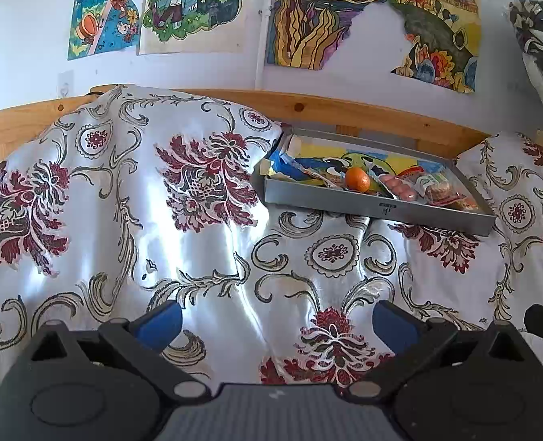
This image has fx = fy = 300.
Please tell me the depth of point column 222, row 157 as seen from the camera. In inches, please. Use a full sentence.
The z-distance from the camera to point column 222, row 157 is 16.4 in.
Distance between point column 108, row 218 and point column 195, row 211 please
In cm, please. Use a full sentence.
The actual distance between point column 108, row 218 and point column 195, row 211 is close to 10.5 cm.
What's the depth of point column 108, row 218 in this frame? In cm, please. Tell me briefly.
Point column 108, row 218 is at a depth of 29.5 cm.
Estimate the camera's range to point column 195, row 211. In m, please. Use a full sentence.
The range from the camera to point column 195, row 211 is 0.353 m.
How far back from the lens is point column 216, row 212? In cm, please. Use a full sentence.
The distance from the camera to point column 216, row 212 is 35.3 cm.
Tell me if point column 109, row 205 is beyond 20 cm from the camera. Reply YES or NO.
YES.
